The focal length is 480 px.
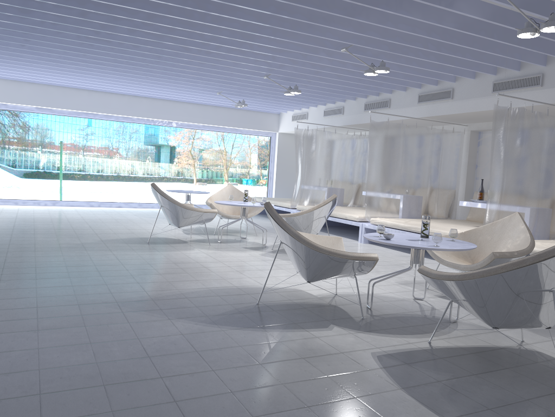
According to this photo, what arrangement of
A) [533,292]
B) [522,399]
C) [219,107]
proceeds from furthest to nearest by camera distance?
[219,107] → [533,292] → [522,399]

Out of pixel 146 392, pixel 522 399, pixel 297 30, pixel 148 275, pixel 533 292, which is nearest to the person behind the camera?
pixel 146 392

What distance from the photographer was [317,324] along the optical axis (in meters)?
3.14

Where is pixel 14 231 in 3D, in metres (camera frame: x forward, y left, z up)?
(6.32, 3.46, -0.30)

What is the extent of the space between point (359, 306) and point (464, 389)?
1400mm

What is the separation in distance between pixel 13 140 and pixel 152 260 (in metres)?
7.99

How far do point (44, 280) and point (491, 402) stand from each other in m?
3.28

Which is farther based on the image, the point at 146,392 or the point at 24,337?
the point at 24,337

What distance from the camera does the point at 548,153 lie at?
5.73 m

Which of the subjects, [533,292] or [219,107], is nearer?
[533,292]

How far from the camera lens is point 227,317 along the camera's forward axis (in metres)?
3.16

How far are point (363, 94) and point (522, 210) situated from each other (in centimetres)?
376

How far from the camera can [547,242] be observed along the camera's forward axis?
5186mm

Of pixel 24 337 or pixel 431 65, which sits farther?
pixel 431 65

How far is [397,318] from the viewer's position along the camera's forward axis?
133 inches

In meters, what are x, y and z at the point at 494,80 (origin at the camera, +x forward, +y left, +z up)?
(6.45, -2.90, 1.71)

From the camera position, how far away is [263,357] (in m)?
2.52

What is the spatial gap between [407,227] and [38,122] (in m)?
9.01

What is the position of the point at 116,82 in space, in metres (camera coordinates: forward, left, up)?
(8.90, 2.98, 2.32)

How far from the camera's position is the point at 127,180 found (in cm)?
1223

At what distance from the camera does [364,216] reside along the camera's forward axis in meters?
7.46

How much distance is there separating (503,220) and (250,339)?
2819mm

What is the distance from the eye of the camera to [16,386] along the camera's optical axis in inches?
80.1
